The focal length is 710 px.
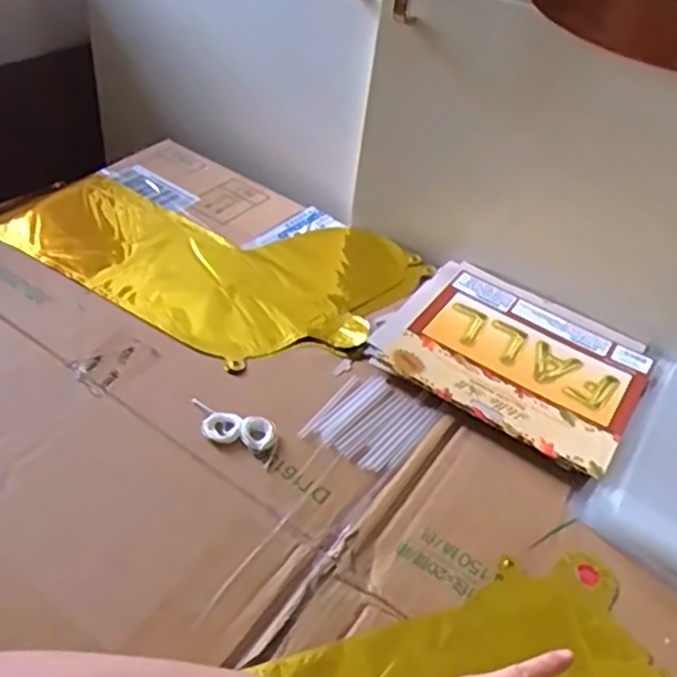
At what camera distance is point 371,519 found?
0.50 metres

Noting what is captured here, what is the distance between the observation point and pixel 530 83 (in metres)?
0.68

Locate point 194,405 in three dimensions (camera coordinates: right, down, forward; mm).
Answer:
(-111, 52, 551)

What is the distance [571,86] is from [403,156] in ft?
0.57

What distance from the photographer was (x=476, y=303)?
65.8cm

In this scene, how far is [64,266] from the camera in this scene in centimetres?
66.3

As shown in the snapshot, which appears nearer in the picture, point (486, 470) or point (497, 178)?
point (486, 470)

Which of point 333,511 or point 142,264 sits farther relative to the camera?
point 142,264

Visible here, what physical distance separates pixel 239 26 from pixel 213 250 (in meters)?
0.49

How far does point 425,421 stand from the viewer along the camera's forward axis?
1.869ft

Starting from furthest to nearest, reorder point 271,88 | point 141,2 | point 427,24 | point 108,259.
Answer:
point 271,88 → point 141,2 → point 108,259 → point 427,24

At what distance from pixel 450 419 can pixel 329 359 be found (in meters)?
0.11

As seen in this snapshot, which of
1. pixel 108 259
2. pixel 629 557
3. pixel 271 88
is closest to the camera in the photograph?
pixel 629 557

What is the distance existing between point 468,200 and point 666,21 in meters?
0.29

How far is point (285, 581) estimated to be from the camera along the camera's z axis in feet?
1.51

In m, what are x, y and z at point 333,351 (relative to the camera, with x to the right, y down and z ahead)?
(-0.004, 0.011, 0.612)

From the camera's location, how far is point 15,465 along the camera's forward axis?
1.619 feet

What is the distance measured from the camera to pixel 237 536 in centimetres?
47.5

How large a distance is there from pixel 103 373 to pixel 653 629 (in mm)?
435

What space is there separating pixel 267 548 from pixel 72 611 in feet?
0.41

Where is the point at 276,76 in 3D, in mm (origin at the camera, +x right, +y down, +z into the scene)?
(-100, -424, 1131)

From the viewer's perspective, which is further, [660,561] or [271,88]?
[271,88]

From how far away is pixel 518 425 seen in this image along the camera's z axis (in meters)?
0.56
